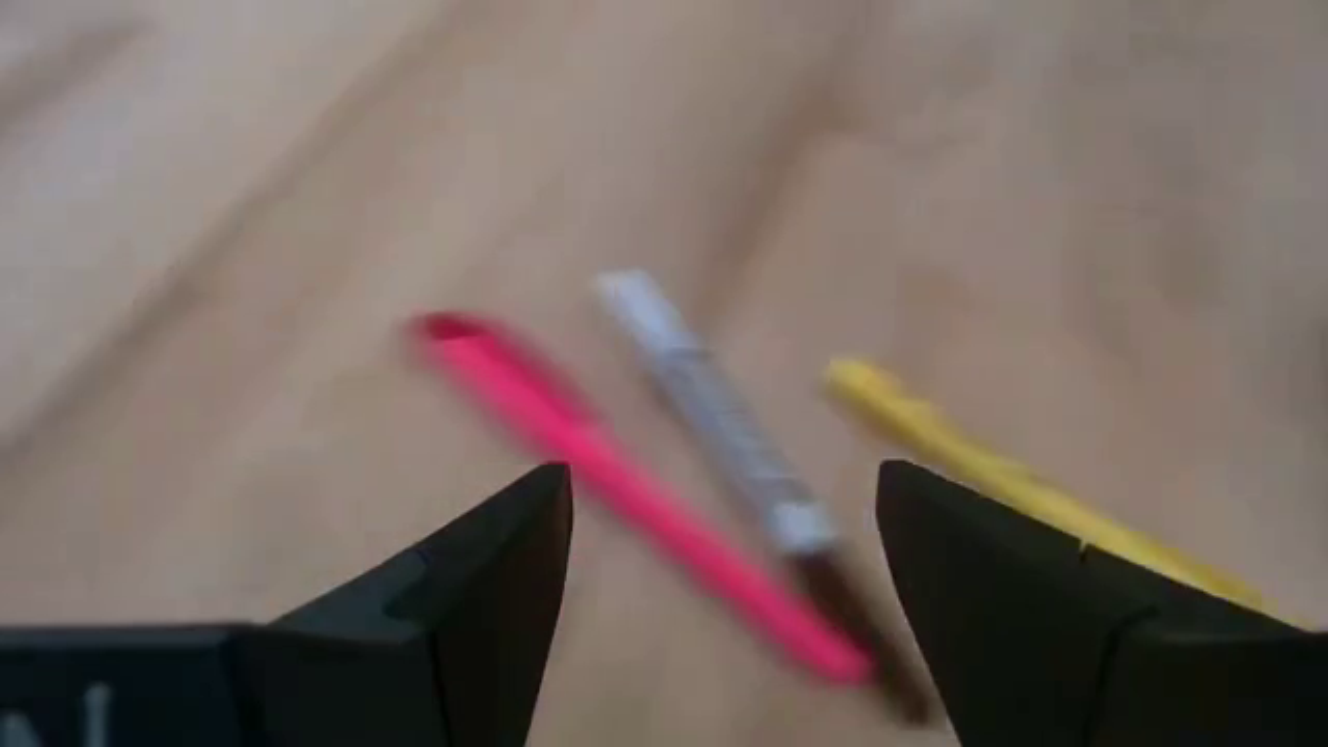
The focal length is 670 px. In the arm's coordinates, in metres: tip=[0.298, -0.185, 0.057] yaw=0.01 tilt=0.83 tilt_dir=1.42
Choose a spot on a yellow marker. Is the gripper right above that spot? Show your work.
Yellow marker: at (864, 384)
Going straight down, the gripper lands at: (668, 571)
Offset right in the image ≈ 0.053 m
Offset up in the image ≈ 0.050 m
Image right, in the arm's axes = (cos(yaw), sin(yaw)) = (cos(0.01), sin(0.01)) = (1.000, 0.010)
Image up, in the arm's axes = (-sin(yaw), cos(yaw)) = (-0.010, 1.000)
Move = offset right × image right + offset up × image up = 0.053 × (1.000, 0.010) + 0.050 × (-0.010, 1.000) = (0.052, 0.051) m
New position = tip + move = (0.298, -0.185) + (0.052, 0.051) = (0.350, -0.134) m
Length of the move = √(0.052² + 0.051²) = 0.073 m
Lined up (within 0.02 m)? 0.073 ≥ 0.02, so no
